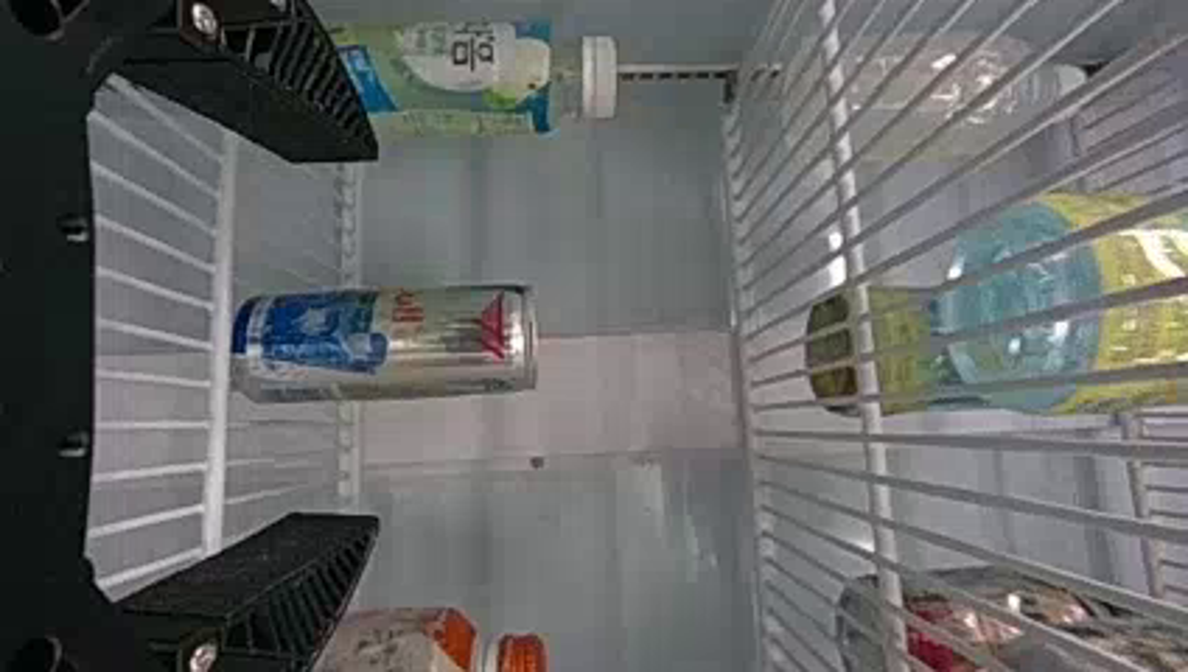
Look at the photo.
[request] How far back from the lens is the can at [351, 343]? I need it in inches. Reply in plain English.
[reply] From where the picture was taken, the can at [351, 343] is about 10.4in away.
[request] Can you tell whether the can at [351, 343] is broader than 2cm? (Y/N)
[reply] Y
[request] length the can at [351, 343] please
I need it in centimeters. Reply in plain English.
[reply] The true length of the can at [351, 343], not its pixel size, is 13.1cm.
